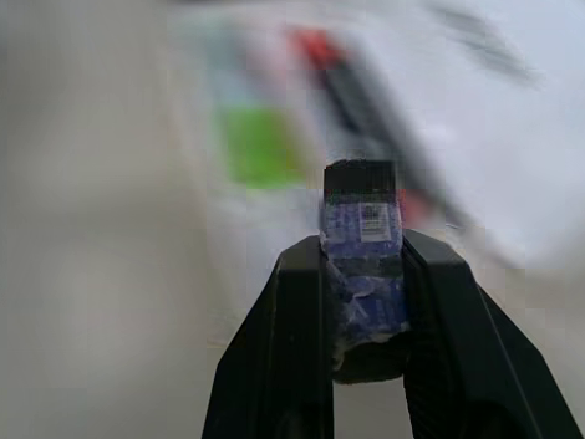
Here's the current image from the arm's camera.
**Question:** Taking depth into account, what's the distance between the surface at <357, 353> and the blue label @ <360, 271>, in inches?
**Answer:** Roughly 0.5 inches

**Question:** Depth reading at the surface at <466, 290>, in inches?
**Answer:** Roughly 2.7 inches

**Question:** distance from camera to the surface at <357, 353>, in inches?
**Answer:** Roughly 3.1 inches

